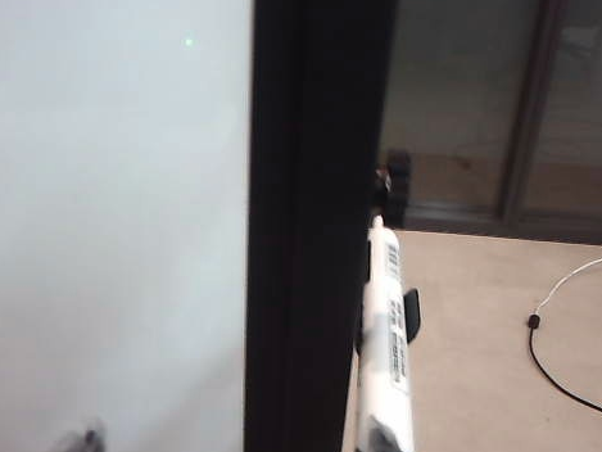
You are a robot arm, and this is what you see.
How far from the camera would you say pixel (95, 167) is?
About 179 millimeters.
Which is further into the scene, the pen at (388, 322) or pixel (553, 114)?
Pixel (553, 114).
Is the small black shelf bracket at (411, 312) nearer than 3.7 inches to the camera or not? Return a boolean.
False
